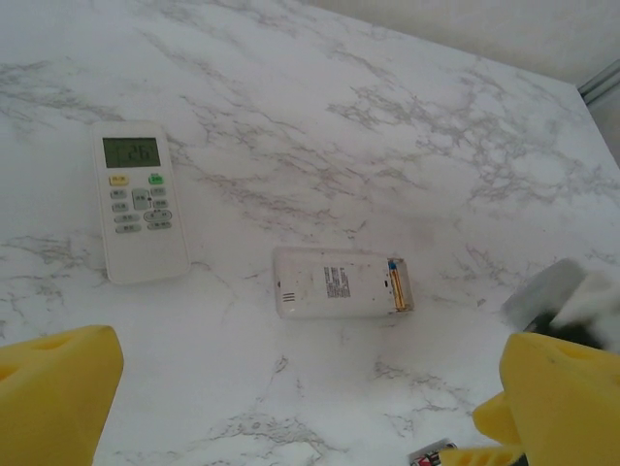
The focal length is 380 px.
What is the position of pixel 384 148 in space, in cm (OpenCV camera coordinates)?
(8.4, -9.5, 42.7)

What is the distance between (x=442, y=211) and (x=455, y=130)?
0.138m

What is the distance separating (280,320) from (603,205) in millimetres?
551

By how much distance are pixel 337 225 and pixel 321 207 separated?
0.023 meters

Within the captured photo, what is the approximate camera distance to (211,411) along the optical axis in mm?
254

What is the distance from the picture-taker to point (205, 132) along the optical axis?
1.119ft

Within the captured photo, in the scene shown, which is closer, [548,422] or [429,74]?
[548,422]

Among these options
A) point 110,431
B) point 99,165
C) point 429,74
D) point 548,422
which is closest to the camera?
point 548,422

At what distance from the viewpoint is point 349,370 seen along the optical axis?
0.998 feet

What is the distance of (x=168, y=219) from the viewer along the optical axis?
0.915 ft

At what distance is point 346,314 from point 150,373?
14.9 centimetres

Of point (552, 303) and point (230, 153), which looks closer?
point (552, 303)

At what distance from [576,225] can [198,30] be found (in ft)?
1.765

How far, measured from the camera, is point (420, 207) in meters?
0.411

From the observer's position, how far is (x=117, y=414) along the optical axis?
23.3 centimetres

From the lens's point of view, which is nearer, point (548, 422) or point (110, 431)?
point (548, 422)

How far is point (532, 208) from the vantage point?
0.492 meters

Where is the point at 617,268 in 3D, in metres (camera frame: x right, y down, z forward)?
(0.419, 0.048, 0.514)

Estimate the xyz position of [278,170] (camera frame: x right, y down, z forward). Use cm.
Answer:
(-2.9, -5.9, 35.7)

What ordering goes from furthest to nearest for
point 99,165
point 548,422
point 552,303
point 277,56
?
point 277,56, point 99,165, point 552,303, point 548,422

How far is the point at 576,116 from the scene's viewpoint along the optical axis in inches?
25.91

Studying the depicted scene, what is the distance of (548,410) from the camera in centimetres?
7.7

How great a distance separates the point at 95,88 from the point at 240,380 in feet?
0.870
